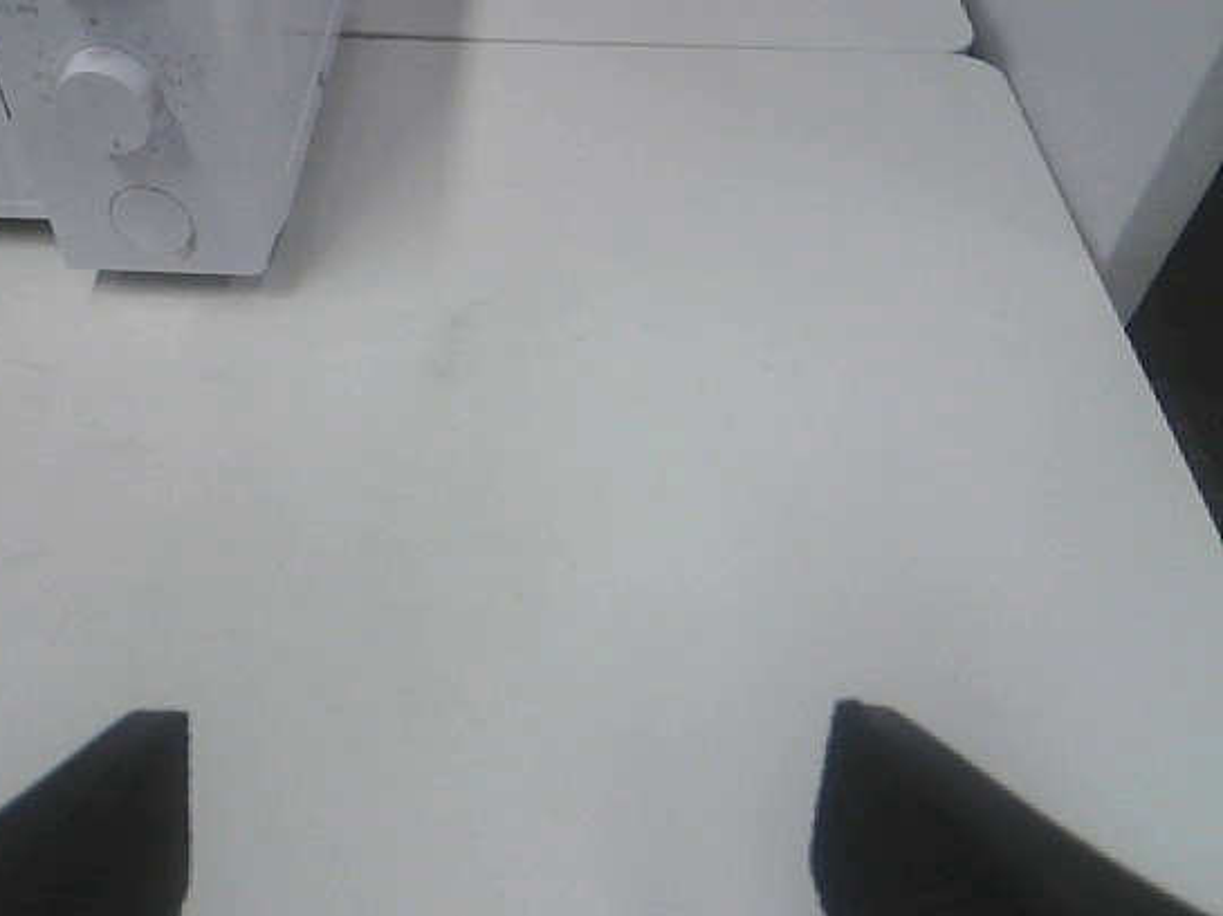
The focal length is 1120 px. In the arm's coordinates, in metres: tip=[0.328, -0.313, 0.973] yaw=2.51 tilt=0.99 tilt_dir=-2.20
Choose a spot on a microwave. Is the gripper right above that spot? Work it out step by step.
Microwave: at (142, 124)
Spot straight below the gripper: below the image
Offset right in the image: about -0.135 m
Offset up in the image: about 0.331 m
Image right, in the arm's axes = (cos(yaw), sin(yaw)) = (cos(2.51), sin(2.51)) = (-0.807, 0.590)
Image up, in the arm's axes = (-sin(yaw), cos(yaw)) = (-0.590, -0.807)
Move = offset right * image right + offset up * image up = -0.135 * (-0.807, 0.590) + 0.331 * (-0.590, -0.807) = (-0.086, -0.347) m
New position = tip + move = (0.328, -0.313) + (-0.086, -0.347) = (0.242, -0.660) m
Distance to move = sqrt((-0.086)^2 + (-0.347)^2) = 0.357 m
Lined up (within 0.02 m)? 0.357 >= 0.02, so no
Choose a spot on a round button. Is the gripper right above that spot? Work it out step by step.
Round button: at (108, 90)
Spot straight below the gripper: below the image
Offset right in the image: about -0.144 m
Offset up in the image: about 0.332 m
Image right, in the arm's axes = (cos(yaw), sin(yaw)) = (cos(2.51), sin(2.51)) = (-0.807, 0.590)
Image up, in the arm's axes = (-sin(yaw), cos(yaw)) = (-0.590, -0.807)
Move = offset right * image right + offset up * image up = -0.144 * (-0.807, 0.590) + 0.332 * (-0.590, -0.807) = (-0.080, -0.353) m
New position = tip + move = (0.328, -0.313) + (-0.080, -0.353) = (0.248, -0.666) m
Distance to move = sqrt((-0.080)^2 + (-0.353)^2) = 0.362 m
Lined up (within 0.02 m)? 0.362 >= 0.02, so no
